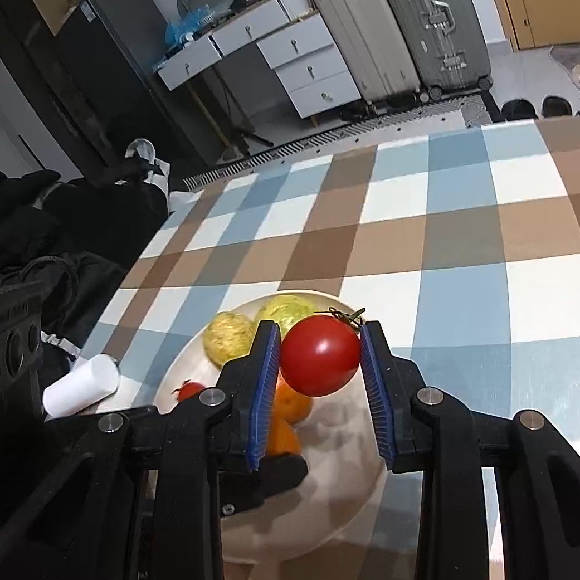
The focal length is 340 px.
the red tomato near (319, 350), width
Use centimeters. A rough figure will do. 3 centimeters
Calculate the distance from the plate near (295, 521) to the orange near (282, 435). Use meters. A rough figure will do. 0.06 meters
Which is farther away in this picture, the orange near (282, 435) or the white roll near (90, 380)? the white roll
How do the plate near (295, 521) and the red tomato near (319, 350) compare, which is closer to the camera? the red tomato
